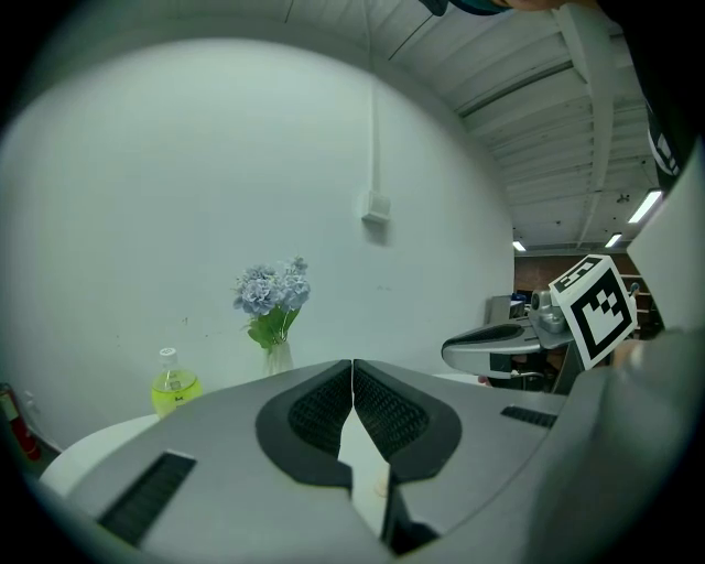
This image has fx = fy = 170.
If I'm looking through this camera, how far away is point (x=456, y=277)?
Approximately 79.4cm.
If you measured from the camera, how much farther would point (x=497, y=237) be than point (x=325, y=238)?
Estimated 65.2cm.
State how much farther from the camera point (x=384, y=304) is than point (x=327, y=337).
It's 9.4cm deeper.
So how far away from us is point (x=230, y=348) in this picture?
Roughly 36.3cm from the viewpoint.
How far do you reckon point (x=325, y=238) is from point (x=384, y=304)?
I'd say 30.4cm.
